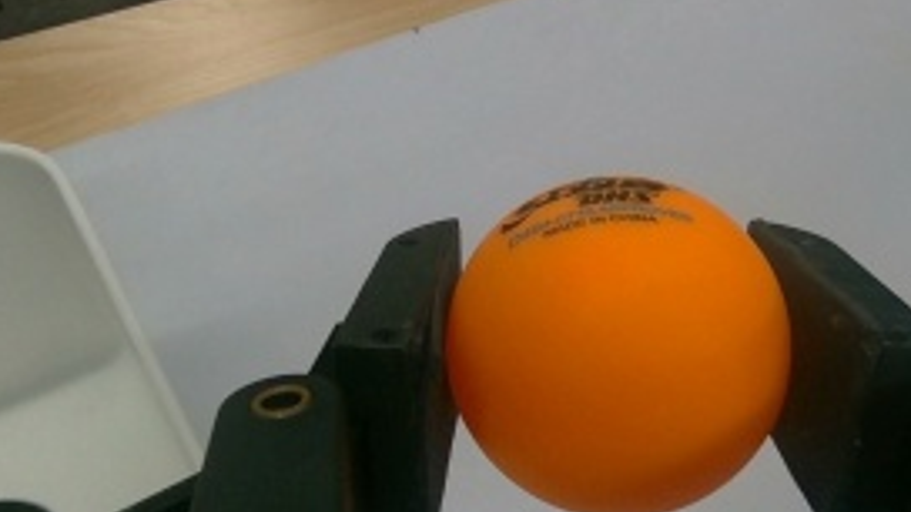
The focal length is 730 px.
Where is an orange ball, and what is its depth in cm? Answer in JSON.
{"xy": [591, 366], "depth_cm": 7.8}
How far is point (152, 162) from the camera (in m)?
0.31
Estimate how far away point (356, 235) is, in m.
0.31
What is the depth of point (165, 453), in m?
0.24
